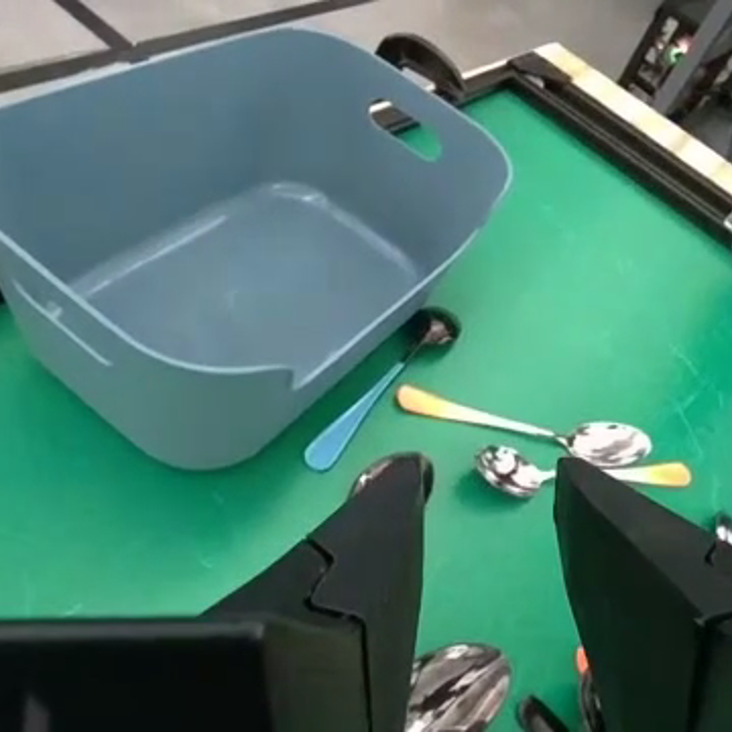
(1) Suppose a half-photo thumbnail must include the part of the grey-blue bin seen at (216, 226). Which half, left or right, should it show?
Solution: left
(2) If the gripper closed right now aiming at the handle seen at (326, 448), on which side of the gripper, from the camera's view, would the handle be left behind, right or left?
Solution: left
